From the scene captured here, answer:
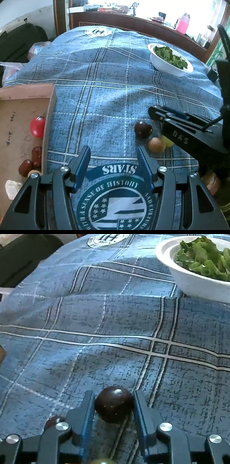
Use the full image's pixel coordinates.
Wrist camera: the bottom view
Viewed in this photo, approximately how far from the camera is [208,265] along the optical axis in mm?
128

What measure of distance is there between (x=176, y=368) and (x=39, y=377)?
0.466ft

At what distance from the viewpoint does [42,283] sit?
26.3 centimetres

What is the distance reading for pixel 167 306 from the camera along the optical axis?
171mm

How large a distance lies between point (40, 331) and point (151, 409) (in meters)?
0.189

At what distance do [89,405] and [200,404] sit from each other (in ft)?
0.279

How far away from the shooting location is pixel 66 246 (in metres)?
0.437

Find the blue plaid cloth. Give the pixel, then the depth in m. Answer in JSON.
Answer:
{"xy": [209, 365], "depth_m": 0.130}

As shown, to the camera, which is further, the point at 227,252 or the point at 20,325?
the point at 20,325

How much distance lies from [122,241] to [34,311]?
0.286 m

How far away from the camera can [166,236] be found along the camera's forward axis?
335 millimetres

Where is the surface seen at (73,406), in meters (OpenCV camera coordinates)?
(-0.037, 0.051, 0.140)

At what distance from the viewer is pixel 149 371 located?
0.470 feet

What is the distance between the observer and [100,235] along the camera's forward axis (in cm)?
41.5

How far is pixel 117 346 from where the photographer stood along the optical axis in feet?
0.547

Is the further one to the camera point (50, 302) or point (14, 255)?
point (14, 255)

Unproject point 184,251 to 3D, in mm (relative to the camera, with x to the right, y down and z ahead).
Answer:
(94, -132, 181)
